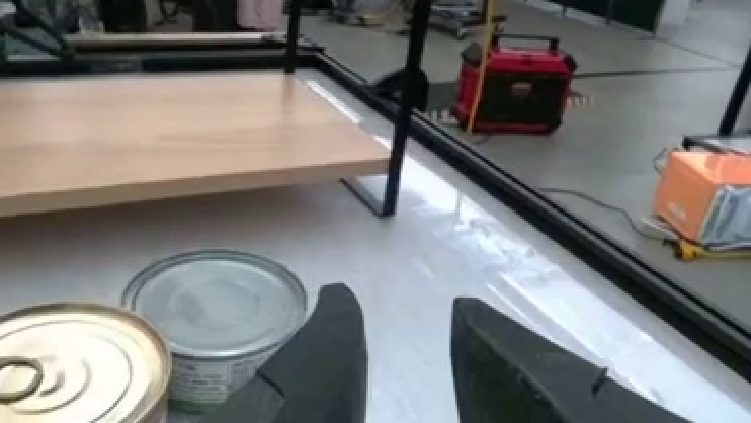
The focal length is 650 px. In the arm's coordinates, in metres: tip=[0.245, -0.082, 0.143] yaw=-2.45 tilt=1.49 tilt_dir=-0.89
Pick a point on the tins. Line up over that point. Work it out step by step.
Tins: pixel (41, 375)
Going straight down, the gripper lands: below the image
Gap right in the image ≈ -0.113 m
Gap up in the image ≈ 0.092 m
Image right, in the arm's axes = (cos(yaw), sin(yaw)) = (cos(-2.45), sin(-2.45)) = (-0.770, -0.638)
Image up, in the arm's axes = (-sin(yaw), cos(yaw)) = (0.638, -0.770)
Move = gap right * image right + gap up * image up = -0.113 * (-0.770, -0.638) + 0.092 * (0.638, -0.770) = (0.146, 0.001) m
Goal = tip + move = (0.245, -0.082) + (0.146, 0.001) = (0.391, -0.081) m
Length of the move = sqrt(0.146^2 + 0.001^2) = 0.146 m
Lined up before the move (within 0.02 m)? 0.146 >= 0.02, so no
